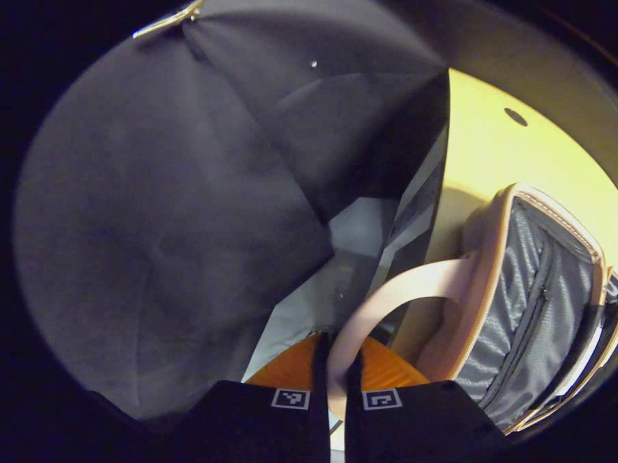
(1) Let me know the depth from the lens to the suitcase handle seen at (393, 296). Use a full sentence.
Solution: The distance from the camera to the suitcase handle seen at (393, 296) is 11.0 centimetres.
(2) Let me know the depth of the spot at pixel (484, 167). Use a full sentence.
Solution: The distance from the camera to the spot at pixel (484, 167) is 19.7 centimetres.
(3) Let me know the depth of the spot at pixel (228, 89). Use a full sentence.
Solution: The distance from the camera to the spot at pixel (228, 89) is 23.5 centimetres.
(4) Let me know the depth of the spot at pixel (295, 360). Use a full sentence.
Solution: The distance from the camera to the spot at pixel (295, 360) is 9.5 centimetres.
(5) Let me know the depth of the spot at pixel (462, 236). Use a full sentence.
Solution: The distance from the camera to the spot at pixel (462, 236) is 16.6 centimetres.
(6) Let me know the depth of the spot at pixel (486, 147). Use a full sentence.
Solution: The distance from the camera to the spot at pixel (486, 147) is 20.7 centimetres.
